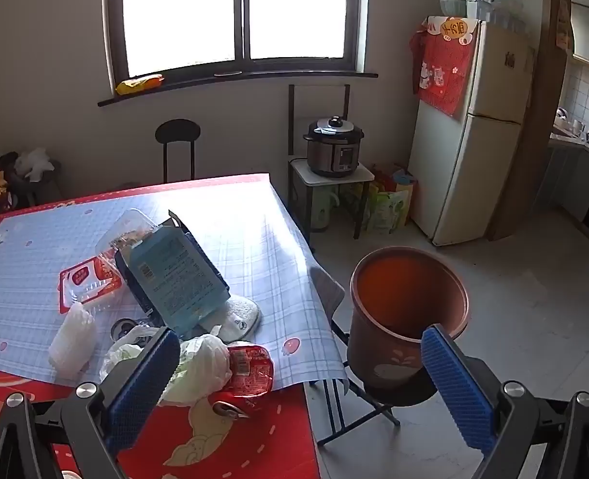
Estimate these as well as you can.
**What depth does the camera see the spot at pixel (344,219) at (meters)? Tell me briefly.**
From the viewpoint of this photo, the spot at pixel (344,219) is 1.948 m away.

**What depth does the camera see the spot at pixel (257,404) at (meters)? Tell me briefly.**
From the viewpoint of this photo, the spot at pixel (257,404) is 0.320 m away.

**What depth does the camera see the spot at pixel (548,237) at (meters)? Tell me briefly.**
From the viewpoint of this photo, the spot at pixel (548,237) is 1.828 m away.

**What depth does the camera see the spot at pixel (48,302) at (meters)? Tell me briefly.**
From the viewpoint of this photo, the spot at pixel (48,302) is 0.466 m away.

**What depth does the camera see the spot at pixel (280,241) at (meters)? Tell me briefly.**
From the viewpoint of this photo, the spot at pixel (280,241) is 0.582 m away.

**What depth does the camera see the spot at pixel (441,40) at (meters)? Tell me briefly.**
From the viewpoint of this photo, the spot at pixel (441,40) is 1.207 m away.

